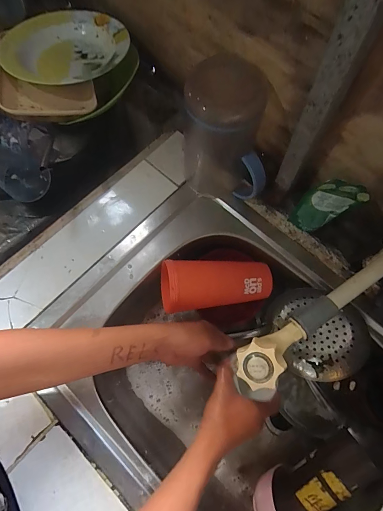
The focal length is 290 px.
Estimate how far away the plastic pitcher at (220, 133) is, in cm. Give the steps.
Edges: (225, 52), (223, 196)
True size ≈ 22.8 cm
Apparent size = sqrt((225 - 223)^2 + (196 - 52)^2) = 144 px
Depth = focal length * true size / apparent size = 290 * 22.8 / 144 = 45.9 cm
